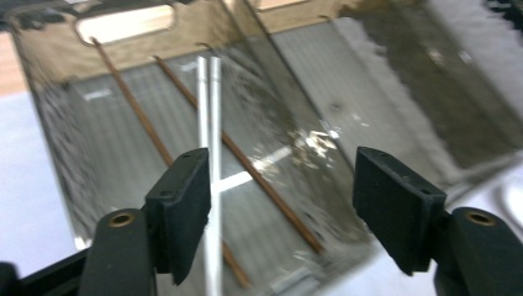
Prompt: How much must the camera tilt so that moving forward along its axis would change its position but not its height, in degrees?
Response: approx. 64°

